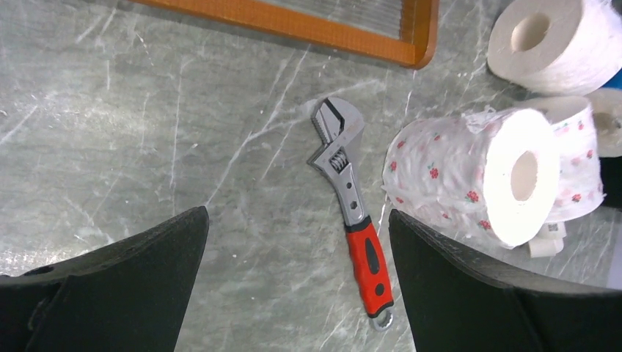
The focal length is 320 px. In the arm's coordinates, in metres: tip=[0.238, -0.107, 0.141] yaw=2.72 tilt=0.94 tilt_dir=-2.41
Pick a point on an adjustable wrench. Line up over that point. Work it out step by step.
Adjustable wrench: pixel (337, 119)
Spot straight below the gripper: (226, 190)
Offset right in the image ≈ 0.097 m
Offset up in the image ≈ 0.063 m
Image right, in the arm's axes = (cos(yaw), sin(yaw)) = (cos(2.72), sin(2.72)) = (-0.912, 0.409)
Image up, in the arm's axes = (-sin(yaw), cos(yaw)) = (-0.409, -0.912)
Move = offset right · image right + offset up · image up = 0.097 · (-0.912, 0.409) + 0.063 · (-0.409, -0.912) = (-0.114, -0.018) m
Target = tip + move = (0.238, -0.107) + (-0.114, -0.018) = (0.124, -0.125) m
Distance to move = √((-0.114)² + (-0.018)²) = 0.115 m
Lined up to begin with (within 0.02 m)? 0.115 ≥ 0.02, so no
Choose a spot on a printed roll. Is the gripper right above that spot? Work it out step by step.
Printed roll: pixel (472, 171)
Spot straight below the gripper: (226, 190)
Offset right in the image ≈ 0.162 m
Offset up in the image ≈ 0.018 m
Image right, in the arm's axes = (cos(yaw), sin(yaw)) = (cos(2.72), sin(2.72)) = (-0.912, 0.409)
Image up, in the arm's axes = (-sin(yaw), cos(yaw)) = (-0.409, -0.912)
Move = offset right · image right + offset up · image up = 0.162 · (-0.912, 0.409) + 0.018 · (-0.409, -0.912) = (-0.155, 0.050) m
Target = tip + move = (0.238, -0.107) + (-0.155, 0.050) = (0.083, -0.057) m
Distance to move = √((-0.155)² + 0.050²) = 0.163 m
Lined up (within 0.02 m)? 0.163 ≥ 0.02, so no
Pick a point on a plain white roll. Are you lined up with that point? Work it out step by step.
Plain white roll: pixel (556, 38)
Spot straight below the gripper: (226, 190)
Offset right in the image ≈ 0.319 m
Offset up in the image ≈ 0.155 m
Image right, in the arm's axes = (cos(yaw), sin(yaw)) = (cos(2.72), sin(2.72)) = (-0.912, 0.409)
Image up, in the arm's axes = (-sin(yaw), cos(yaw)) = (-0.409, -0.912)
Move = offset right · image right + offset up · image up = 0.319 · (-0.912, 0.409) + 0.155 · (-0.409, -0.912) = (-0.354, -0.011) m
Target = tip + move = (0.238, -0.107) + (-0.354, -0.011) = (-0.116, -0.118) m
Distance to move = √((-0.354)² + (-0.011)²) = 0.354 m
Lined up (within 0.02 m)? 0.354 ≥ 0.02, so no
